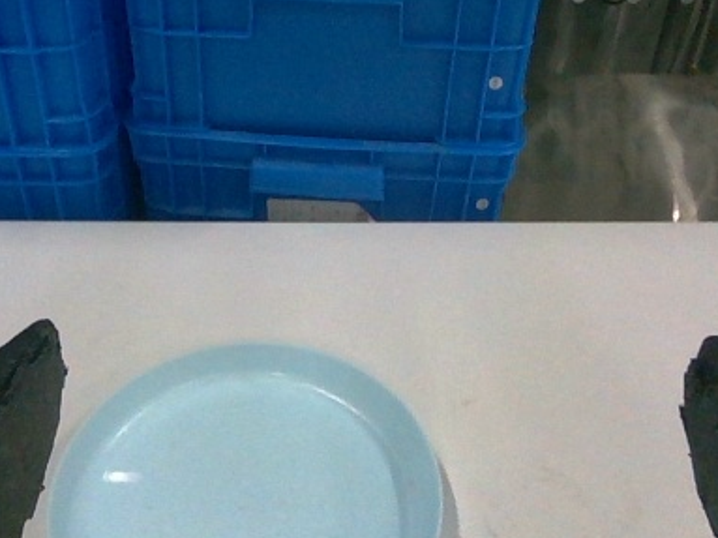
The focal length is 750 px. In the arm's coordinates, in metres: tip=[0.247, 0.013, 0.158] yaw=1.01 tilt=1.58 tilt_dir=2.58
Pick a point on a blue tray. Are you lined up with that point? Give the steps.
Blue tray: at (248, 484)
Going straight down, the gripper lands: below the image
Error right in the image ≈ -0.041 m
Error up in the image ≈ 0.172 m
Image right, in the arm's axes = (cos(yaw), sin(yaw)) = (cos(1.01), sin(1.01)) = (0.532, 0.847)
Image up, in the arm's axes = (-sin(yaw), cos(yaw)) = (-0.847, 0.532)
Move = error right × image right + error up × image up = -0.041 × (0.532, 0.847) + 0.172 × (-0.847, 0.532) = (-0.167, 0.057) m
Goal = tip + move = (0.247, 0.013) + (-0.167, 0.057) = (0.080, 0.070) m
Length of the move = √((-0.167)² + 0.057²) = 0.176 m
Lined up (within 0.02 m)? 0.176 ≥ 0.02, so no
